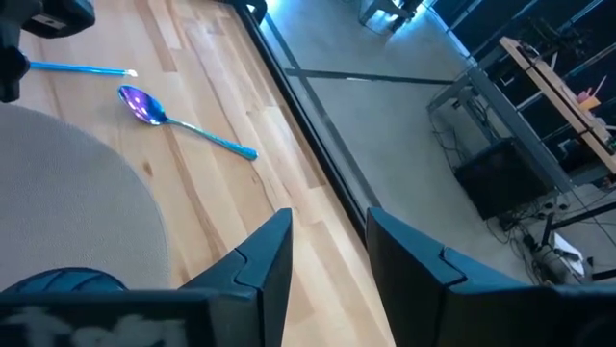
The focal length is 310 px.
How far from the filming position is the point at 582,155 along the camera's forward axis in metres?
2.416

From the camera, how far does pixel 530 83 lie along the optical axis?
2.499 meters

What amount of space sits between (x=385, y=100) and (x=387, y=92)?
142 mm

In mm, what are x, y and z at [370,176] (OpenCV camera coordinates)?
(411, 38, 2023)

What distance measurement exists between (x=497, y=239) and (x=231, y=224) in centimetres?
259.9

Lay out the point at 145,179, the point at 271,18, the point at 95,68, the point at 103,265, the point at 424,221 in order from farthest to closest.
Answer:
the point at 271,18 > the point at 424,221 > the point at 95,68 > the point at 145,179 > the point at 103,265

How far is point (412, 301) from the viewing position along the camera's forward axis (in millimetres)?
76

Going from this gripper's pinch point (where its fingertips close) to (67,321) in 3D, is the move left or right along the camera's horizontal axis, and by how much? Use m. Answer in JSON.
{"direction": "left", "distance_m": 0.037}

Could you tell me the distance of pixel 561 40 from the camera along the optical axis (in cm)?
245.9

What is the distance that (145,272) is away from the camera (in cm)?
33.0

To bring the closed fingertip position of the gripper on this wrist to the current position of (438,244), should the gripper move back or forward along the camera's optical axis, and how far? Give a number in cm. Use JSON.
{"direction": "back", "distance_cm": 3.0}

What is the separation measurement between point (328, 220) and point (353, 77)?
2284mm

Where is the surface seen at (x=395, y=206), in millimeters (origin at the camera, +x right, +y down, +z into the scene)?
(564, 227, 1992)

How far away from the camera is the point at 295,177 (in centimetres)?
51.1

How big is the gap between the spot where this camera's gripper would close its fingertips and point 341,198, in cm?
42.8

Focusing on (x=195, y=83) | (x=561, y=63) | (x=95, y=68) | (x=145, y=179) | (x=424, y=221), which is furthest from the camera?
(x=561, y=63)

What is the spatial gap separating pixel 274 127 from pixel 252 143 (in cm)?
6.2

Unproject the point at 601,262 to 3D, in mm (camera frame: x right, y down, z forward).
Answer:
(2840, 884, 2988)

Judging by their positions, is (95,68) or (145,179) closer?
(145,179)

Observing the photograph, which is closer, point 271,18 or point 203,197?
point 203,197

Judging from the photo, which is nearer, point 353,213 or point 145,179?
point 145,179

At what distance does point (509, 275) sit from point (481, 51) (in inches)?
136.57

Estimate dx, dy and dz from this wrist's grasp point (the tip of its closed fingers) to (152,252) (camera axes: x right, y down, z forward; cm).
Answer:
(-18.0, 7.1, 23.4)

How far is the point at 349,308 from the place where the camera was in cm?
43.7

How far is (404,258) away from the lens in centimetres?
7.9

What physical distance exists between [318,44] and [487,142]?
6.143ft

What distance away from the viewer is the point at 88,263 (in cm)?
30.7
